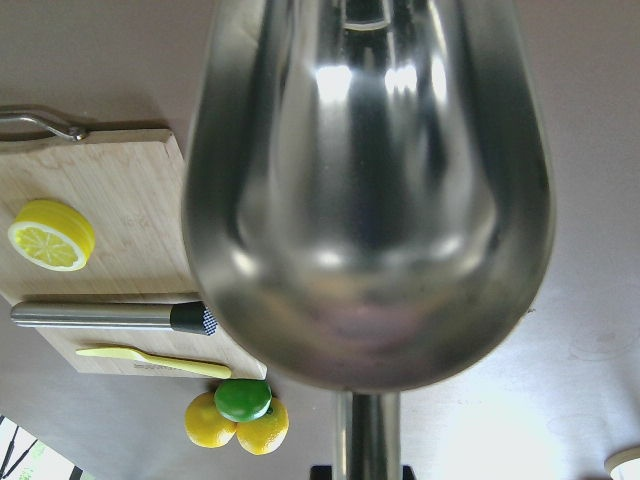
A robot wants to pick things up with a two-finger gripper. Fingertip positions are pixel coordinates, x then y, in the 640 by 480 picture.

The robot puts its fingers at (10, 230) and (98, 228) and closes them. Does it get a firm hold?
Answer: Yes

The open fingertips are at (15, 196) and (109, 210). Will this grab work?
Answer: No

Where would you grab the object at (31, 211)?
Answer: [[6, 205], [105, 257]]

